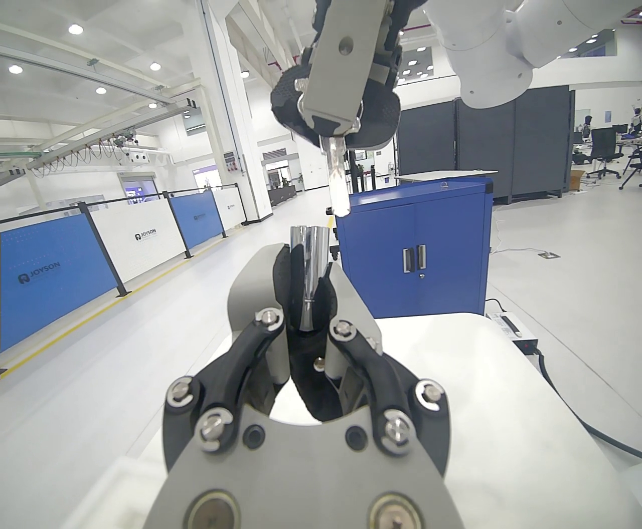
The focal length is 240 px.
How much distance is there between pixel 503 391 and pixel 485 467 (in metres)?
0.123

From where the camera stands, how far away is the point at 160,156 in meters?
5.775

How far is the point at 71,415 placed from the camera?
120.9cm

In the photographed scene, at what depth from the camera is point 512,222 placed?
110.96 inches

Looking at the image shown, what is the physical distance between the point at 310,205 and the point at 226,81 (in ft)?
10.628

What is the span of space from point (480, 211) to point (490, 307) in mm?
804

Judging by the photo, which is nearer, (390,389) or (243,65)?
(390,389)

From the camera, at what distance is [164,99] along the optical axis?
15.499ft

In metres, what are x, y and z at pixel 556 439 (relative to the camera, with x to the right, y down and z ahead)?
(0.296, 0.202, 0.250)

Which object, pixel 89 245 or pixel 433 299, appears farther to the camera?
pixel 89 245

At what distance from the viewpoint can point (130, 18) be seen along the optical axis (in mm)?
3221

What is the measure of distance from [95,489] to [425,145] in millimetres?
4230

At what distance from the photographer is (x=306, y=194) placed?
7458 mm

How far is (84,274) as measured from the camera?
2.583 m

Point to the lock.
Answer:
[310, 251]

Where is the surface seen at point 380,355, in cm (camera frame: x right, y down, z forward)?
(2.5, 3.0, 8.1)

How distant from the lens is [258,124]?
21.152 feet

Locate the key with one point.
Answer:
(336, 181)

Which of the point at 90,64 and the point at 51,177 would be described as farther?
the point at 51,177
